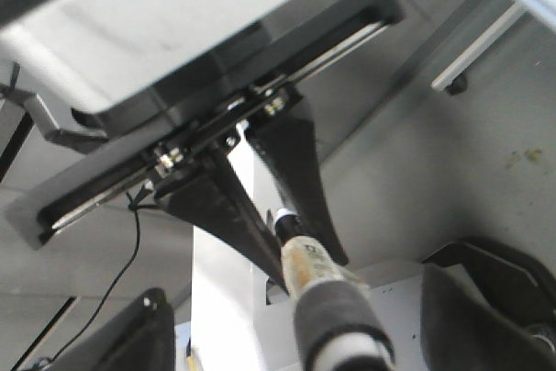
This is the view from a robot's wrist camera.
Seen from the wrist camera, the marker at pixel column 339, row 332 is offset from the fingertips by 0.8cm to the right.
